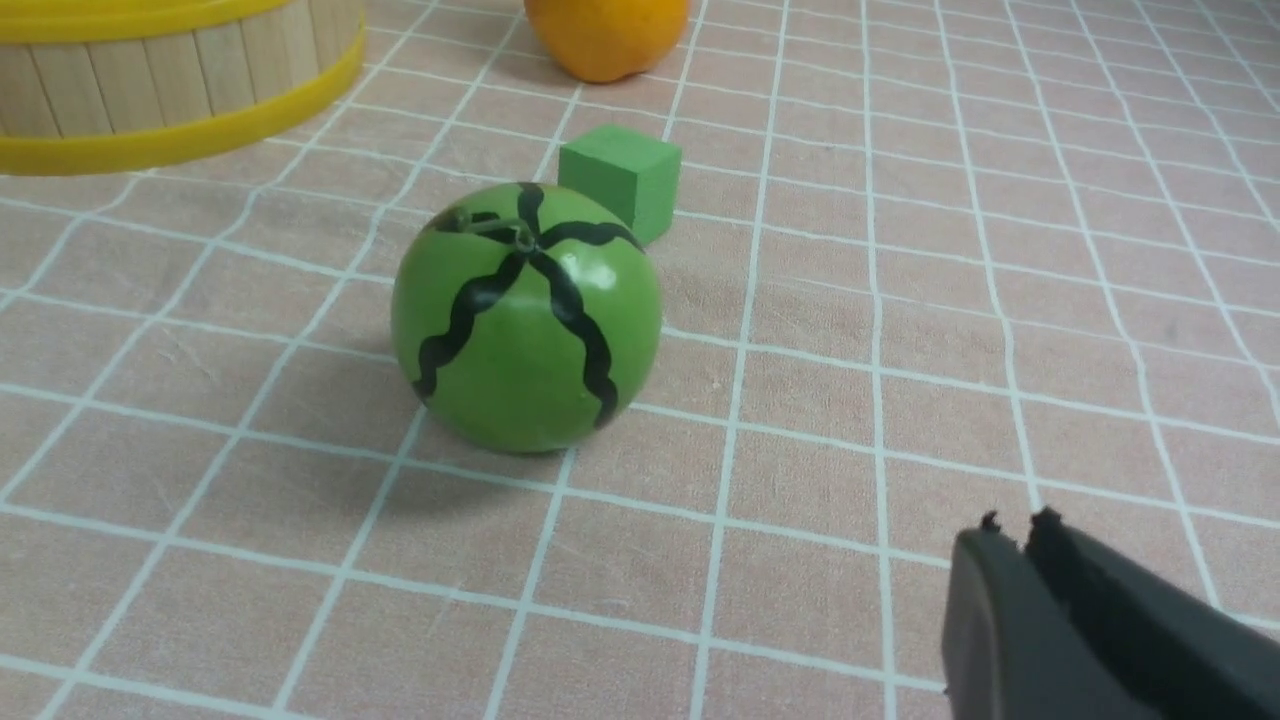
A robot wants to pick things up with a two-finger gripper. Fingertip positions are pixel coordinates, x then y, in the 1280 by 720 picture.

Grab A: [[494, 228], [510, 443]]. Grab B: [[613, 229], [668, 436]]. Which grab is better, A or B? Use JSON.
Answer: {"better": "A", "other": "slips"}

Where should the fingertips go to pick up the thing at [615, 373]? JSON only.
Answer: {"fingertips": [[365, 299], [681, 338]]}

